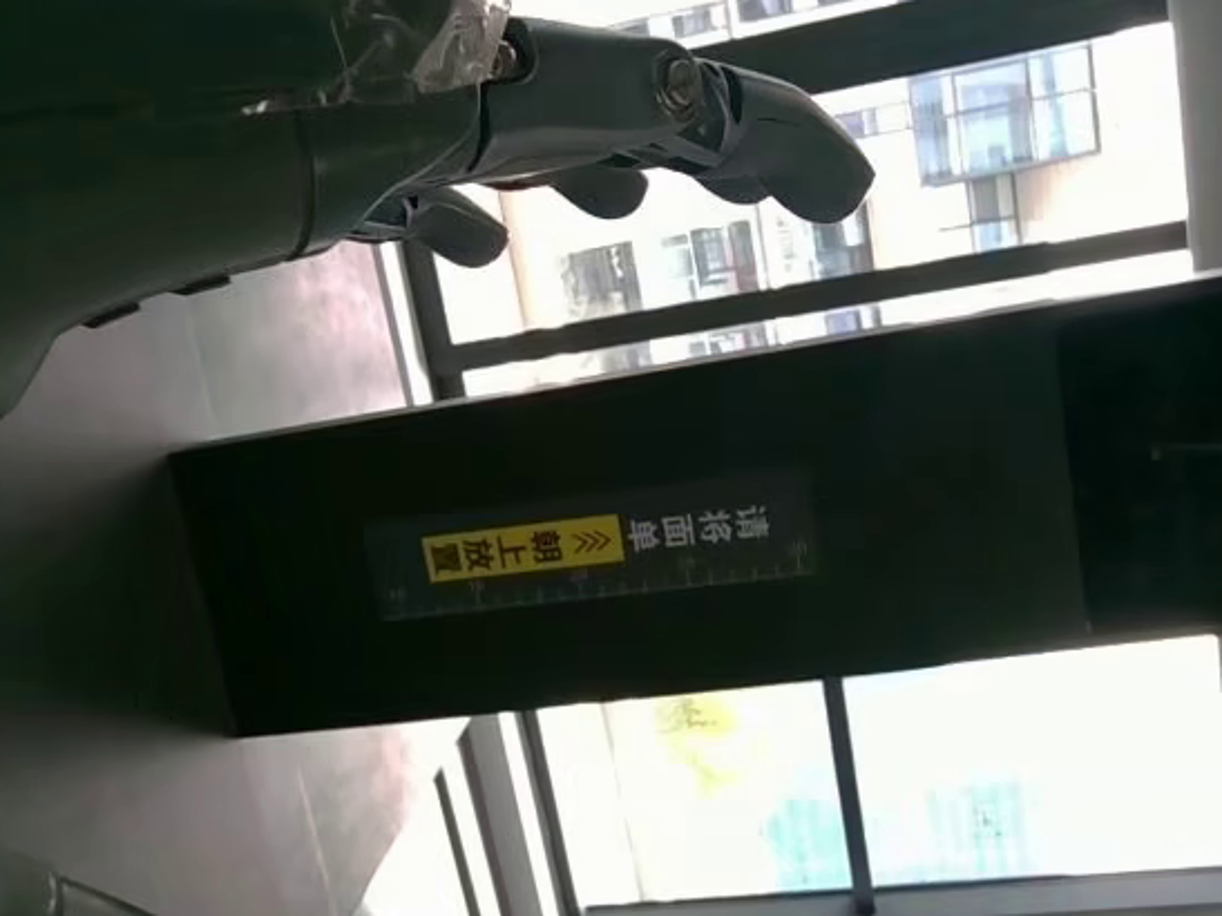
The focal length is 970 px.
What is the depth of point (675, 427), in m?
0.377
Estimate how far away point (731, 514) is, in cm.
37.7
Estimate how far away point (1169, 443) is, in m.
0.344
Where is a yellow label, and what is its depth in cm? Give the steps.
Pixel: (579, 541)
Edges: (425, 559), (622, 537)
Apparent size = sqrt((622 - 425)**2 + (559 - 537)**2) = 198 px
Real size ~ 8.3 cm
Depth = focal length * real size / apparent size = 970 * 8.3 / 198 = 40.7 cm
